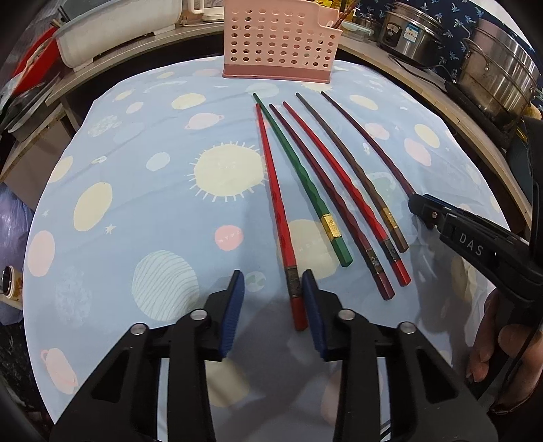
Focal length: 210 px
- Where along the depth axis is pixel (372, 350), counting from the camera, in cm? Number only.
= 5.5
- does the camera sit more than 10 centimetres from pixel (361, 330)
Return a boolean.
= false
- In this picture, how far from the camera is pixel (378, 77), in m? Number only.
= 0.380
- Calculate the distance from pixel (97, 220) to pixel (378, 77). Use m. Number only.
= 0.602
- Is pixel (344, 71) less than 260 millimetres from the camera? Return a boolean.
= false
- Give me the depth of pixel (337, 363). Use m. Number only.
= 0.102
